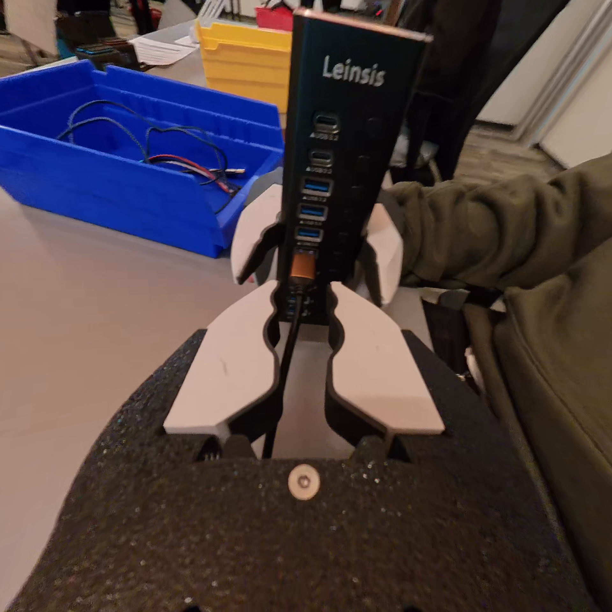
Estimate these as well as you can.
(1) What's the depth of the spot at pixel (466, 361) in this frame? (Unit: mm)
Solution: 279 mm
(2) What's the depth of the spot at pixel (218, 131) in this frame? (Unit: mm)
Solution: 370 mm
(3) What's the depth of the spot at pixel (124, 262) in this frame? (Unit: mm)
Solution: 281 mm
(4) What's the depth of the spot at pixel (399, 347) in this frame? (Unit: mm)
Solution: 86 mm
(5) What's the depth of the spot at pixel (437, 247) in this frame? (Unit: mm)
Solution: 280 mm
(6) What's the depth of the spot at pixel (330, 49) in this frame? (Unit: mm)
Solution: 92 mm
